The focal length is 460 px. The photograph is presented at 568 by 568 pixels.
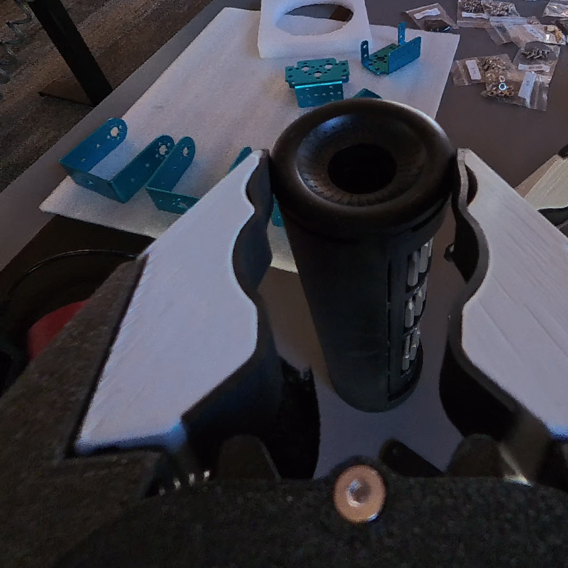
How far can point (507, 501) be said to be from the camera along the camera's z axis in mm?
53

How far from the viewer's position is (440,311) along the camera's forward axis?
0.290 metres

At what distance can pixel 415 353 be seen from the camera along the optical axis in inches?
8.97

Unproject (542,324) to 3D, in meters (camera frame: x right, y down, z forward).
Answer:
(0.044, 0.007, 0.073)

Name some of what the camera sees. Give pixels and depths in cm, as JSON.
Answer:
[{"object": "black cylindrical bit holder", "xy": [352, 272], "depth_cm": 14.0}]

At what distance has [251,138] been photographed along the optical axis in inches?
15.46

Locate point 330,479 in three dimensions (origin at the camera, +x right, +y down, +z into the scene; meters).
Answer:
(0.006, 0.022, 0.059)

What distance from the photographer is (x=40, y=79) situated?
5.990ft

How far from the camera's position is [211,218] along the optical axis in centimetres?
10.6

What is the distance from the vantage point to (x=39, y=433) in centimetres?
7.3

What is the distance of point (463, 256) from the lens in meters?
0.101
